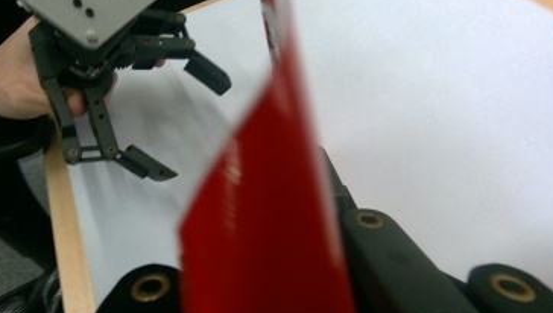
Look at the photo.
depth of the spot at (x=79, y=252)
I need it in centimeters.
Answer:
The depth is 25.6 centimeters.
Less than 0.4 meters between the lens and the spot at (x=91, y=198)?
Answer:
yes
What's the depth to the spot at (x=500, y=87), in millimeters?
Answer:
It's 305 millimeters away.
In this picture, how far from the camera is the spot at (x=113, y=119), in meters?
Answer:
Estimated at 0.321 meters.
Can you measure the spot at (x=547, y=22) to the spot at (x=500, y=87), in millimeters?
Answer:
approx 108 millimeters
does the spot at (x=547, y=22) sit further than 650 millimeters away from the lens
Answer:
no
